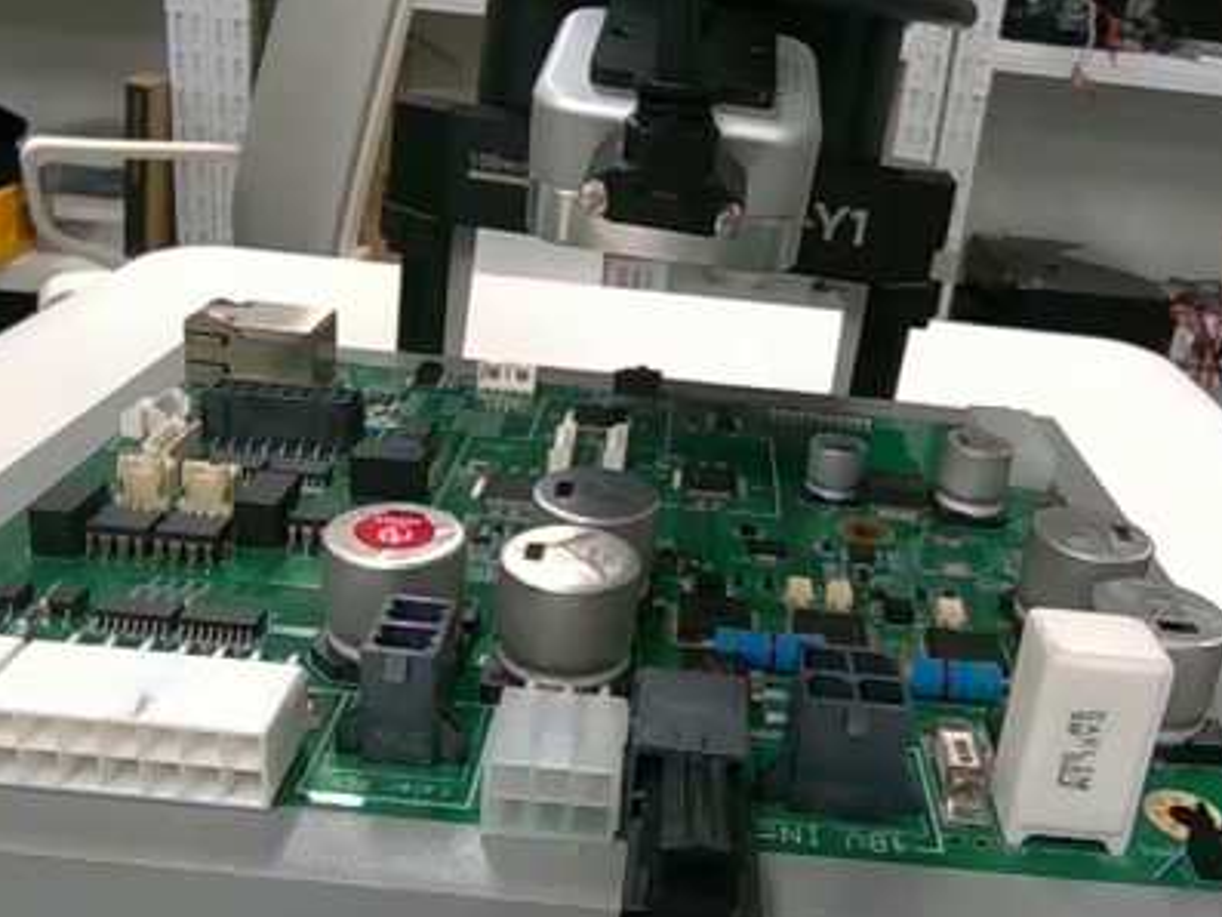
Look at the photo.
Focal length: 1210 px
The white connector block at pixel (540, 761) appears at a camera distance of 12.8 centimetres.
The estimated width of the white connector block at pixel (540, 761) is 1.5 centimetres.
